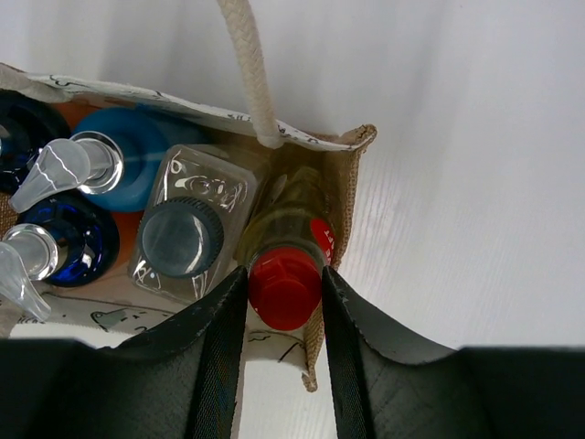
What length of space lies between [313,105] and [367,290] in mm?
180

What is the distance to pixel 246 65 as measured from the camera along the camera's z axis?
0.121 metres

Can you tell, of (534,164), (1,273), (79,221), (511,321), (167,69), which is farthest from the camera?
(511,321)

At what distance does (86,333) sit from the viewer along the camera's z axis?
0.184m

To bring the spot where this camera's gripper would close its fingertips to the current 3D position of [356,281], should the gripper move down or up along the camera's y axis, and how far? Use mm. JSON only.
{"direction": "down", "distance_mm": 36}

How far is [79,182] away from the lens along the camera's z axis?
0.144 meters

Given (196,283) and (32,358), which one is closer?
(32,358)

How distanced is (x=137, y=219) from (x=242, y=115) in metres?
0.098

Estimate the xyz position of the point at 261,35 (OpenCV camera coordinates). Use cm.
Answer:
(-2.6, -15.9, 30.1)

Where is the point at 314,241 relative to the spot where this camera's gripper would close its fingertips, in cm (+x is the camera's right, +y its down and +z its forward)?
(1.4, -1.1, 1.3)

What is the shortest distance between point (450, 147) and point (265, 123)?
0.234 m

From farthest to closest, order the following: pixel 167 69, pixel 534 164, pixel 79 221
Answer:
1. pixel 534 164
2. pixel 167 69
3. pixel 79 221

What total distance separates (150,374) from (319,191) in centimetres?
17.2

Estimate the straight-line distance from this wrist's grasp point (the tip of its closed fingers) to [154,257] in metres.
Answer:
0.055

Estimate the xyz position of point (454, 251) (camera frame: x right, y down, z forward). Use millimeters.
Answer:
(155, 27, 341)

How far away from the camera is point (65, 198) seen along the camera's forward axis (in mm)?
192

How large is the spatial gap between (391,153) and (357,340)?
0.887 ft

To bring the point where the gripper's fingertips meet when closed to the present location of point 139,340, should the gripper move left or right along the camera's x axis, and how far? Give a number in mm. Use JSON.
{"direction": "left", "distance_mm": 29}

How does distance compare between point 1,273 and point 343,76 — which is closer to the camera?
point 1,273

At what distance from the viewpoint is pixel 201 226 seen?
153 mm

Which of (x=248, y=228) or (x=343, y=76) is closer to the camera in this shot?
(x=248, y=228)

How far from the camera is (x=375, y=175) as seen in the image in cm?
32.6

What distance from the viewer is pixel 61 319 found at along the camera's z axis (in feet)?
0.604

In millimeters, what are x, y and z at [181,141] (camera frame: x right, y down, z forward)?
(-64, -47, 207)

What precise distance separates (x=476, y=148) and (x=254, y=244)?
0.837 feet

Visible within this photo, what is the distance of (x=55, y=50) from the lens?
300 millimetres

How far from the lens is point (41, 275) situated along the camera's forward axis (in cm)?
16.9
